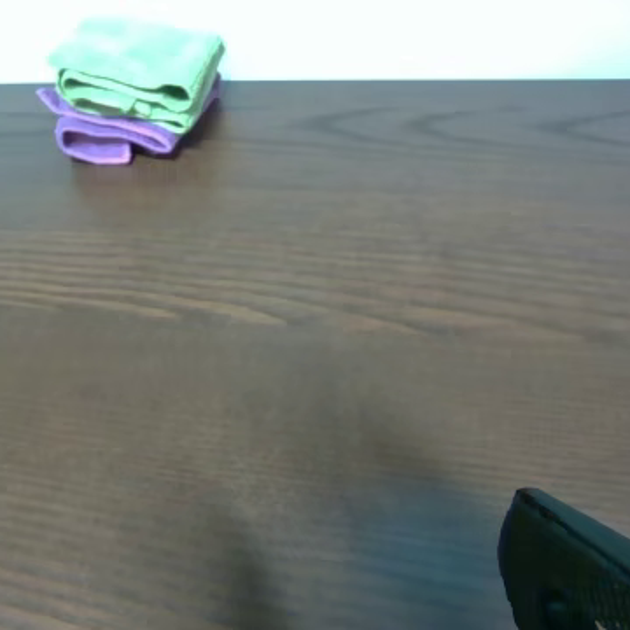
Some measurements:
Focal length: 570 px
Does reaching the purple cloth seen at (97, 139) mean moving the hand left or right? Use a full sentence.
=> To reach the purple cloth seen at (97, 139), the hand has to go left.
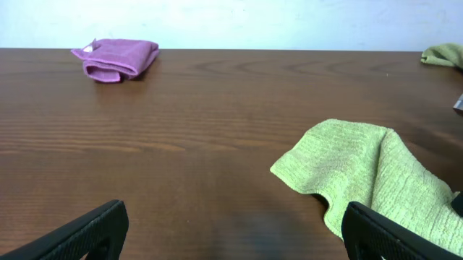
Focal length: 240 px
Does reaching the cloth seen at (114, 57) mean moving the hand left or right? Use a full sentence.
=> To reach the cloth seen at (114, 57), the hand has to go left.
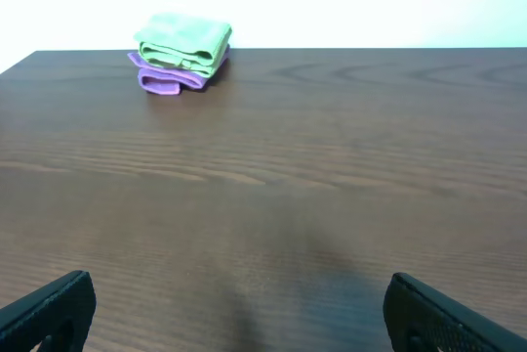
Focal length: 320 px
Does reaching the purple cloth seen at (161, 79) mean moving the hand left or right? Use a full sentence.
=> To reach the purple cloth seen at (161, 79), the hand has to go left.
